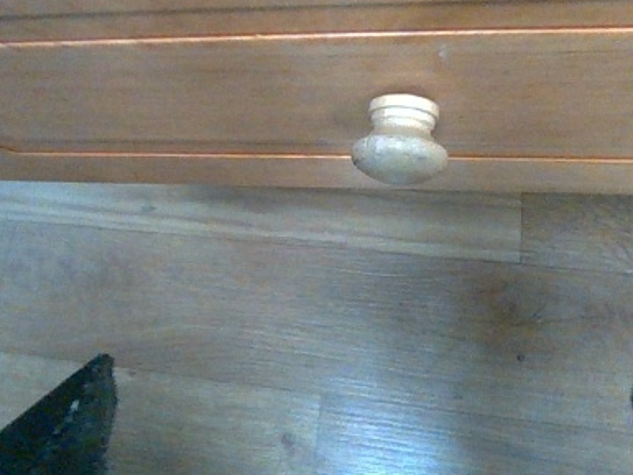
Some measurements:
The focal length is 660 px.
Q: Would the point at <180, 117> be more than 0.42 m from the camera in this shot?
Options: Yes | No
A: No
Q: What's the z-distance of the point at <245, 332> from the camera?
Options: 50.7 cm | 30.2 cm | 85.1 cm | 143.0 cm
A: 50.7 cm
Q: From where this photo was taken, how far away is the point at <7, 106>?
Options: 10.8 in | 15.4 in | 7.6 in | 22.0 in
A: 7.6 in
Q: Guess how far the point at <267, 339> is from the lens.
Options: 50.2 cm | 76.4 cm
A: 50.2 cm
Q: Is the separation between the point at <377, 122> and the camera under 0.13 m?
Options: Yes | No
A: No
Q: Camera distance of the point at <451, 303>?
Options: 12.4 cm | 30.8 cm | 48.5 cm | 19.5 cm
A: 48.5 cm
